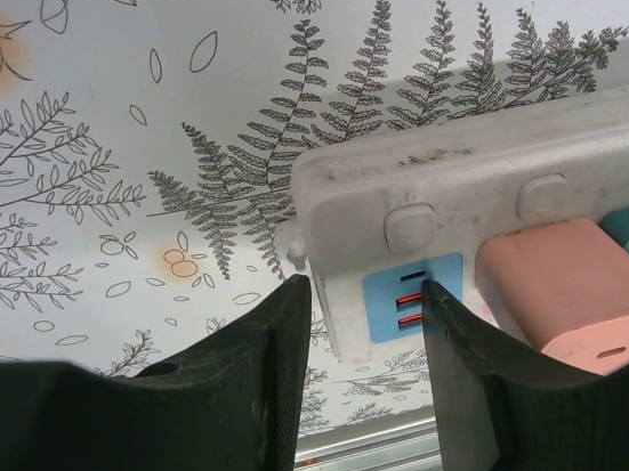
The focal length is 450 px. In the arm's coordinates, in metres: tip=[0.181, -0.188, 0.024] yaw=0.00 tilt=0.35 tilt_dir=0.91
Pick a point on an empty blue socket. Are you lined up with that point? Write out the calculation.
Empty blue socket: at (402, 291)
Where the gripper would land: (364, 286)
Error right in the image: about 0.011 m
Error up in the image: about 0.001 m
Image right, in the arm's axes = (cos(yaw), sin(yaw)) = (cos(0.00), sin(0.00)) = (1.000, 0.000)
Image up, in the arm's axes = (-sin(yaw), cos(yaw)) = (0.000, 1.000)
Move = error right * image right + error up * image up = 0.011 * (1.000, 0.000) + 0.001 * (0.000, 1.000) = (0.011, 0.001) m
New position = tip + move = (0.181, -0.188) + (0.011, 0.001) = (0.192, -0.187) m
Length of the move = sqrt(0.011^2 + 0.001^2) = 0.011 m
Lined up (within 0.02 m)? 0.011 < 0.02, so yes
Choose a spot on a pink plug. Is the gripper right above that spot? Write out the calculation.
Pink plug: at (577, 291)
Where the gripper would land: (364, 286)
Error right in the image: about 0.050 m
Error up in the image: about 0.018 m
Image right, in the arm's axes = (cos(yaw), sin(yaw)) = (cos(0.00), sin(0.00)) = (1.000, 0.000)
Image up, in the arm's axes = (-sin(yaw), cos(yaw)) = (0.000, 1.000)
Move = error right * image right + error up * image up = 0.050 * (1.000, 0.000) + 0.018 * (0.000, 1.000) = (0.050, 0.018) m
New position = tip + move = (0.181, -0.188) + (0.050, 0.018) = (0.231, -0.170) m
Length of the move = sqrt(0.050^2 + 0.018^2) = 0.053 m
Lined up (within 0.02 m)? 0.053 >= 0.02, so no
